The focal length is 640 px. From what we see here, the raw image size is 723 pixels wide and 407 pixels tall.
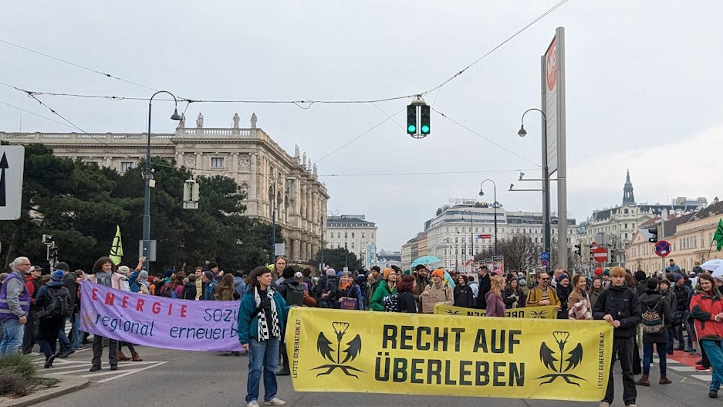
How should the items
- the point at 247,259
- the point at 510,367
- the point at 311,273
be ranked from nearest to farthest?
1. the point at 510,367
2. the point at 311,273
3. the point at 247,259

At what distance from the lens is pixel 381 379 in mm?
7965

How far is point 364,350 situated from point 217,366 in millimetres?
5271

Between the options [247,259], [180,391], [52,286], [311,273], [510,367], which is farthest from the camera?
[247,259]

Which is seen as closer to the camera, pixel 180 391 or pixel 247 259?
pixel 180 391

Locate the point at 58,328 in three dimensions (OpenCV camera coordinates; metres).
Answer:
(-5.33, 2.27, 12.26)

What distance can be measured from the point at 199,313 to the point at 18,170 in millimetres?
4782

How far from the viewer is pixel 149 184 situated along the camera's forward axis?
34849 mm

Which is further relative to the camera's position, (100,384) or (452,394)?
(100,384)

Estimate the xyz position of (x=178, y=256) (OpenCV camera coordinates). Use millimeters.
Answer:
(-14174, 4288, 53342)

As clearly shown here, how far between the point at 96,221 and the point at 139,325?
3456 cm

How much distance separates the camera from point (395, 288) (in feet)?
42.1

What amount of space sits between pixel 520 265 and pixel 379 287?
57.2 m

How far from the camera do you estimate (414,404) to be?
8.25 m

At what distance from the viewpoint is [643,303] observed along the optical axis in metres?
9.27

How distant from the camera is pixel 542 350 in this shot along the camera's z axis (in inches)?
306

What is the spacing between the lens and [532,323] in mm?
7890

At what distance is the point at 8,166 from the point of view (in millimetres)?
9736

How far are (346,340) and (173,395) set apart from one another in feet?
9.14

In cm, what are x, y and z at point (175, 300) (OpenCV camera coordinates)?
(-367, 199, 1351)

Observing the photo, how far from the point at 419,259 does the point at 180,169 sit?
4613 cm

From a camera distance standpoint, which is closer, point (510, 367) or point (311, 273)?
point (510, 367)

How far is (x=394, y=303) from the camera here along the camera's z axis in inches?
474
